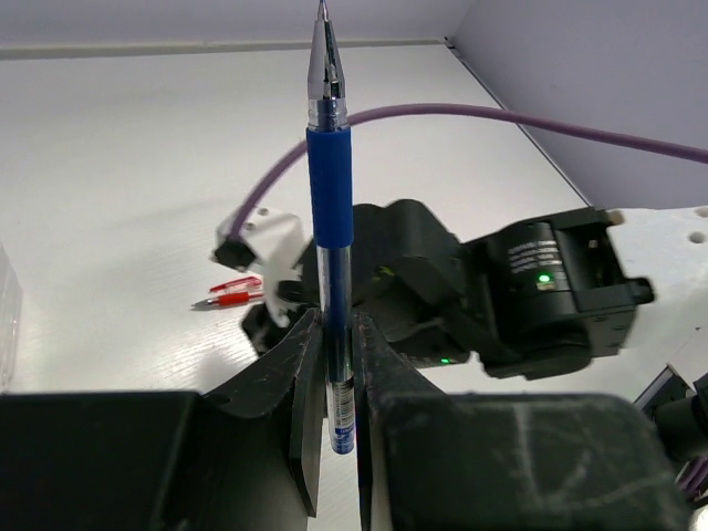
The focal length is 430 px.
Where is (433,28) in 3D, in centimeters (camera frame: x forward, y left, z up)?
(87.4, -15.4, 49.6)

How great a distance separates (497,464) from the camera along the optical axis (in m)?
0.031

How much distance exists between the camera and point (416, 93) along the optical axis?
741 millimetres

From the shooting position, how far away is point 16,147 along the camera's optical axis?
430 mm

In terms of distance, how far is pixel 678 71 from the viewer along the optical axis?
25.31 inches

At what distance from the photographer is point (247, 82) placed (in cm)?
60.2

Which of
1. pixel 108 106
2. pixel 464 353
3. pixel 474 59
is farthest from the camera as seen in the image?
pixel 474 59

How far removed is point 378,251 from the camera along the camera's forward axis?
192mm

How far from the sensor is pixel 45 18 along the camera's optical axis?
510mm

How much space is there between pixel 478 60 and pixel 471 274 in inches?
32.50

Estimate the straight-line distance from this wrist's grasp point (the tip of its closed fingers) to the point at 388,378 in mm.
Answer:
65

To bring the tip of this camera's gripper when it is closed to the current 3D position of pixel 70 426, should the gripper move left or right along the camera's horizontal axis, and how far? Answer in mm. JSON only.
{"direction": "left", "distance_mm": 16}

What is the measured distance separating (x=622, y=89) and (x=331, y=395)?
799mm

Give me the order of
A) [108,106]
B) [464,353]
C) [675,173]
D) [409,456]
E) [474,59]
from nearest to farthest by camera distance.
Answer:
[409,456]
[464,353]
[108,106]
[675,173]
[474,59]

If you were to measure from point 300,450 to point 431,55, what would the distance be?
88.7 centimetres

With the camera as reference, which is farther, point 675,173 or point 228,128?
point 675,173

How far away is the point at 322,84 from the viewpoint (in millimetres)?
88

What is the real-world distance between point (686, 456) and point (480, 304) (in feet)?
1.525

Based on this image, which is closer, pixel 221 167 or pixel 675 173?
pixel 221 167

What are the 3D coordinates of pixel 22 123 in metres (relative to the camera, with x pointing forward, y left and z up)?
(0.446, 0.349, 0.155)

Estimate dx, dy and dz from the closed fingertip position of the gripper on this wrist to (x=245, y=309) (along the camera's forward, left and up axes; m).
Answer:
(0.279, 0.105, -0.021)

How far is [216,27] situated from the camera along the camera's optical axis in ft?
2.063

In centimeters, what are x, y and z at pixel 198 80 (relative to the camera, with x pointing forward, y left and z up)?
(57.0, 21.0, 25.4)

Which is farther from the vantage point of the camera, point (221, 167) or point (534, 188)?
point (534, 188)

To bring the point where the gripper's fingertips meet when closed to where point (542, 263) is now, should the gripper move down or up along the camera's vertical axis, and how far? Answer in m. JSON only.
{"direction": "up", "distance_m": 0.020}

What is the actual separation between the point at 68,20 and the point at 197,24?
0.524ft

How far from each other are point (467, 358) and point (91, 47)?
61.0 centimetres
